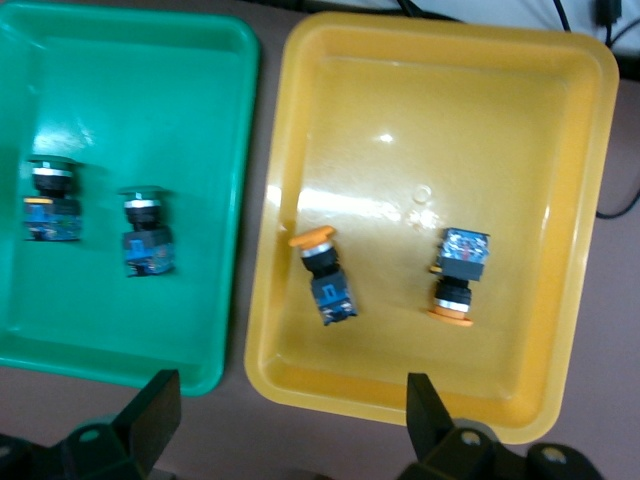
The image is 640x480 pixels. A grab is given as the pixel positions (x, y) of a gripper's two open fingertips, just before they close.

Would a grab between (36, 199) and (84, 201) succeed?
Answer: Yes

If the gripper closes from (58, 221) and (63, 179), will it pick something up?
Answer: No

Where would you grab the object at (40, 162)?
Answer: [[59, 247], [63, 152]]

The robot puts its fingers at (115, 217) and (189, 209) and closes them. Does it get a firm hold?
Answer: Yes

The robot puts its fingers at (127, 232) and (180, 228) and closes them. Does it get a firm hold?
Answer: Yes

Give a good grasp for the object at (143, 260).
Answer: [[151, 279], [155, 182]]

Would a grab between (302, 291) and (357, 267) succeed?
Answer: Yes

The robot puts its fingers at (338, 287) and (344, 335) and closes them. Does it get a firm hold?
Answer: No

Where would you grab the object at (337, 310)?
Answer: [[301, 283], [355, 262]]

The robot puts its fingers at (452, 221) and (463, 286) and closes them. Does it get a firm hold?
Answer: No

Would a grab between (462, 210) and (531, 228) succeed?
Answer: No

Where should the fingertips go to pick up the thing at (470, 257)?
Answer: [[425, 245], [491, 262]]

